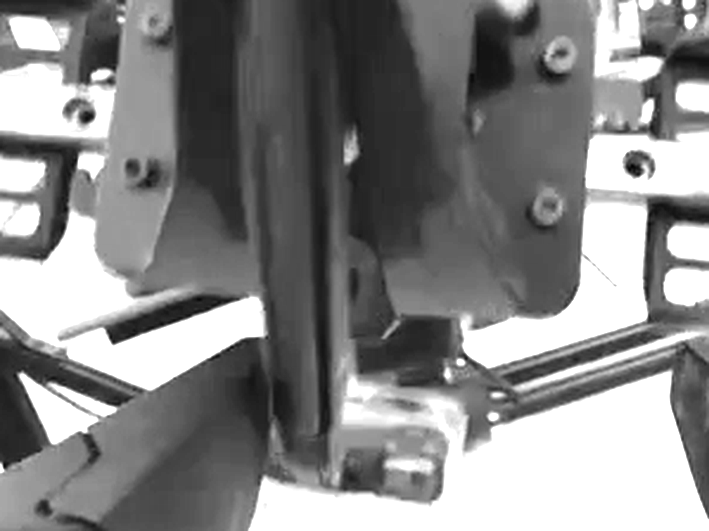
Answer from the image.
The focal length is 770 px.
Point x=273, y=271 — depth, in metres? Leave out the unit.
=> 0.096
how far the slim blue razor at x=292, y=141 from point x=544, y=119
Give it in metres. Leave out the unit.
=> 0.058
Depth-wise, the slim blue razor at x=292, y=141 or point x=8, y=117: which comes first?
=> slim blue razor at x=292, y=141
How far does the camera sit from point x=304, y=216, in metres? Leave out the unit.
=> 0.091
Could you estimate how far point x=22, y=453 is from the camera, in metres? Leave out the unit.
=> 0.705
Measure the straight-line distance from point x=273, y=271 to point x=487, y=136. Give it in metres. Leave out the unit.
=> 0.050
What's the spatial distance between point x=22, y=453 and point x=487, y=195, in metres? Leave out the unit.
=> 0.685
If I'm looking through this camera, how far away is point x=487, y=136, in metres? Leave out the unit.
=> 0.127
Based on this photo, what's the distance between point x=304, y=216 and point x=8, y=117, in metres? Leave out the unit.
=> 0.088
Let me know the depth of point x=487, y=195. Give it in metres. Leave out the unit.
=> 0.124
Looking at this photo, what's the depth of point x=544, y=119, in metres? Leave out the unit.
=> 0.127
